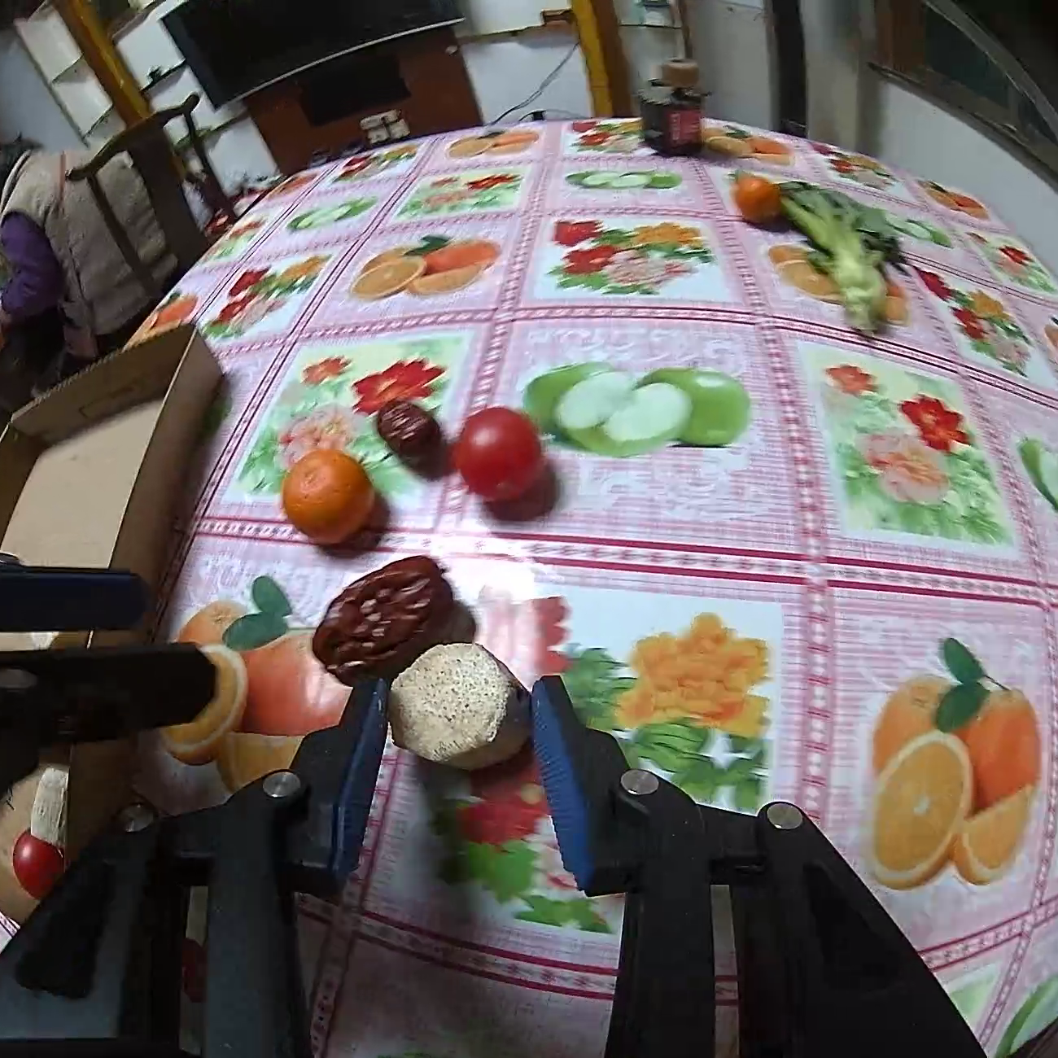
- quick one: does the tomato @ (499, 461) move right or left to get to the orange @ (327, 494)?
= left
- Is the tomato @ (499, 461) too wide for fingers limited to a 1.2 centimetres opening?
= yep
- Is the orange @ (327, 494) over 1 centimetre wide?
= yep
